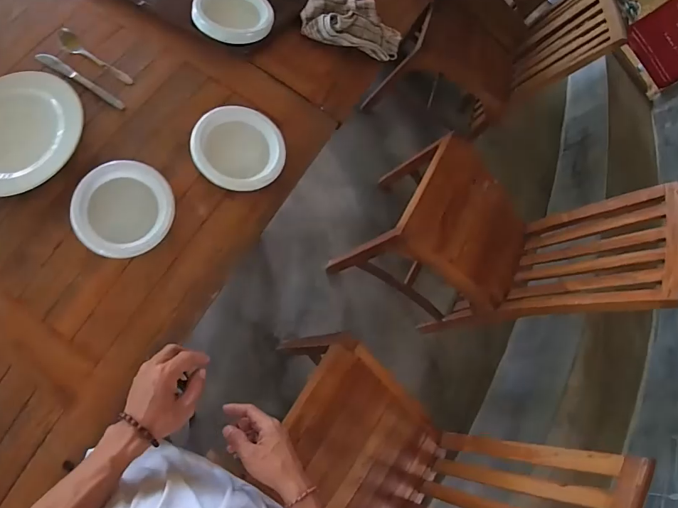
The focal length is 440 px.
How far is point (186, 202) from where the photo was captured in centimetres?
61.1

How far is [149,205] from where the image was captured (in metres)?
0.571

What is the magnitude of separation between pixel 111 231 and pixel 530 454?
858 millimetres

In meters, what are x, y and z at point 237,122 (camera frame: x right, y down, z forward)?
(-0.149, -0.207, 0.648)

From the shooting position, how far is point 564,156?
218.9cm

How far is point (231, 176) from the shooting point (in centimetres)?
63.6

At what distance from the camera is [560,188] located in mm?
1979

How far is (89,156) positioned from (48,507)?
49.1cm

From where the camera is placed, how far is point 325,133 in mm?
750

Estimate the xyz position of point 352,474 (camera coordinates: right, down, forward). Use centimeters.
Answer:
(5.5, 49.0, 90.5)

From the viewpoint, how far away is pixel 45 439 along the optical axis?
1.448 feet

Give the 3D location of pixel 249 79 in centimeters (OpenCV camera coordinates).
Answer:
(-13.9, -30.5, 70.9)

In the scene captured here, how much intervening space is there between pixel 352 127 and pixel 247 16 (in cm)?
96.9

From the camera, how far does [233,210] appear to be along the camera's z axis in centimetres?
63.5

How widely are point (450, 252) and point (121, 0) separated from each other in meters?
0.967

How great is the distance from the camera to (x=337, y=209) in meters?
1.550
